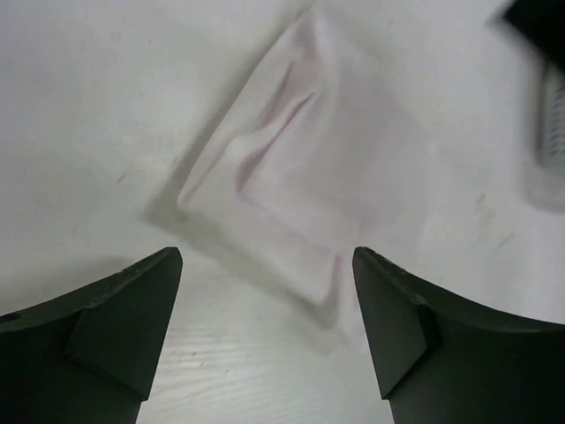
Compute the depth of the point at [255, 310] in camera coordinates. Reply in plain English.

214 millimeters from the camera.

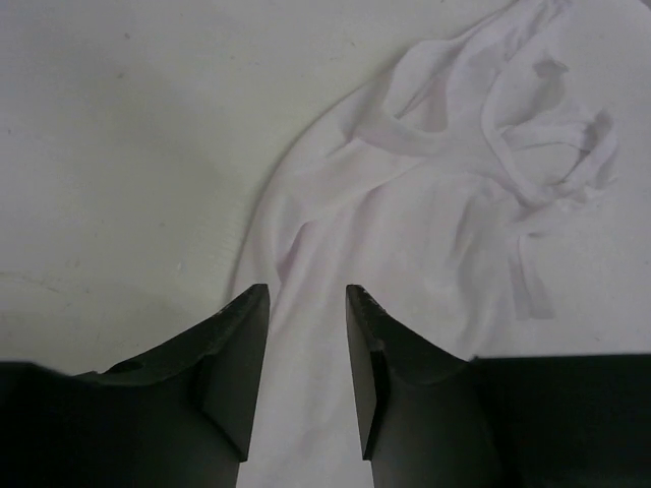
Compute the depth of the point at [586, 76] in camera coordinates. Reply in plain English.

380 millimeters from the camera.

